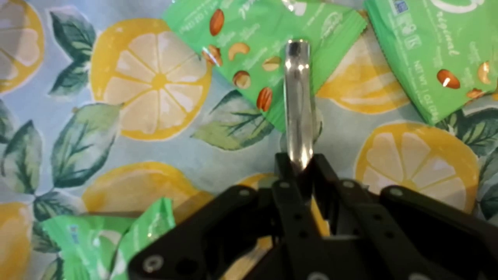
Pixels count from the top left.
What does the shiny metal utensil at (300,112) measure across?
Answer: Around 1.6 centimetres
